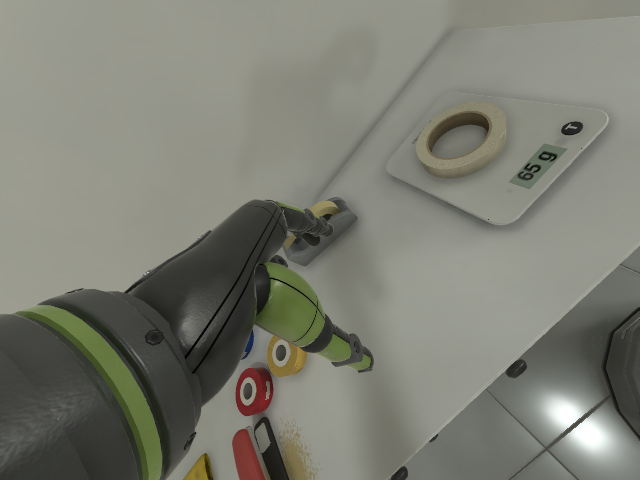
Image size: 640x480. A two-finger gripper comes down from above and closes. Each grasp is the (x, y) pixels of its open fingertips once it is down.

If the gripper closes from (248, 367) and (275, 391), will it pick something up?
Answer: Yes

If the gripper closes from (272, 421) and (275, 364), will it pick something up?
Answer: No

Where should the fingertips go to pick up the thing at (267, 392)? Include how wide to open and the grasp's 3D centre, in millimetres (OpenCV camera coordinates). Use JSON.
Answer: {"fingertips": [[257, 362], [257, 419]], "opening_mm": 90, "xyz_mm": [-118, 281, 430]}

